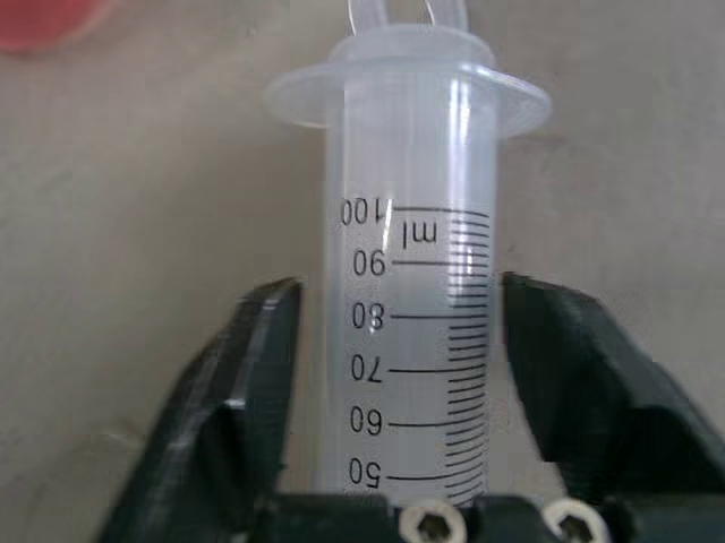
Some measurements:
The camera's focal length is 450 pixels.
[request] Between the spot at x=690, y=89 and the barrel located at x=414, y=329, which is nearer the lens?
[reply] The barrel located at x=414, y=329.
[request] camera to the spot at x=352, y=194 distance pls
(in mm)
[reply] ~91 millimeters.
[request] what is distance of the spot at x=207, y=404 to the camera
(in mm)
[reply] ~61 millimeters.
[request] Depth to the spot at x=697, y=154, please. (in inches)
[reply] ~4.5 inches.
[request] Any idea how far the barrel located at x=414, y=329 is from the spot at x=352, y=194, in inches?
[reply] ~1.2 inches.
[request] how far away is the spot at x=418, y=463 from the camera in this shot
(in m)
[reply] ~0.089 meters.
